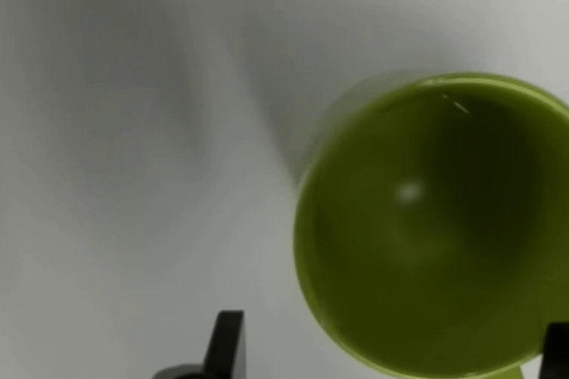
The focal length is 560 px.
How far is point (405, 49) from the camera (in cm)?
21.7
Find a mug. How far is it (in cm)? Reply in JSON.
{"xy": [449, 232], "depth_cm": 23.9}
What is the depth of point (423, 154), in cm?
22.9
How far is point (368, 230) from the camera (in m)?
0.24
